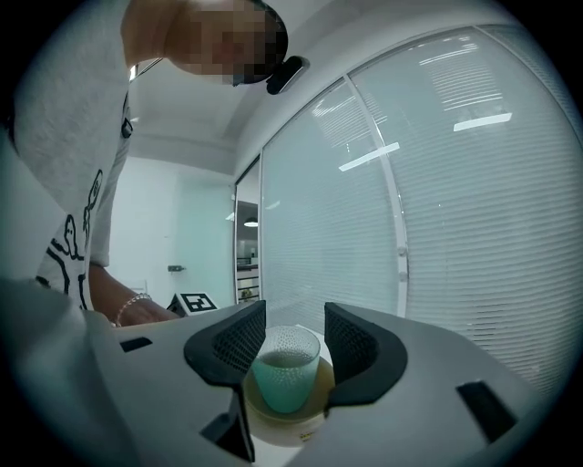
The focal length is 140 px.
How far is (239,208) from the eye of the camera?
221.3 cm

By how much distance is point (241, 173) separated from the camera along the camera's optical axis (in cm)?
178.0

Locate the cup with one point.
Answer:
(285,375)

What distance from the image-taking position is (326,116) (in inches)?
29.65

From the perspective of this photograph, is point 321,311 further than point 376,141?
Yes

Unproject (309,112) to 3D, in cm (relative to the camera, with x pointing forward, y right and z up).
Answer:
(87.2, 13.4, 93.3)

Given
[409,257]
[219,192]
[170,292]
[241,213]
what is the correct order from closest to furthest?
1. [409,257]
2. [170,292]
3. [219,192]
4. [241,213]

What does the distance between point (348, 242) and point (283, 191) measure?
64.3 cm

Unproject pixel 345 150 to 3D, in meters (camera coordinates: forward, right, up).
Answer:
(0.660, 0.293, 0.448)

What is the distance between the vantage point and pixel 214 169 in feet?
6.129

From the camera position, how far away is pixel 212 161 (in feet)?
6.110

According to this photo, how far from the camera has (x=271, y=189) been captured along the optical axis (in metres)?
1.172

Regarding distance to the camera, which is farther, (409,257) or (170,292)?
(170,292)

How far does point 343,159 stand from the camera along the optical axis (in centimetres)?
66.9

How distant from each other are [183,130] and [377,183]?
2799 mm

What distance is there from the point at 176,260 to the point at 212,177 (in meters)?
1.289

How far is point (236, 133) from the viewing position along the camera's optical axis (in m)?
2.089

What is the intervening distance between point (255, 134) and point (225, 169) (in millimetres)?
781
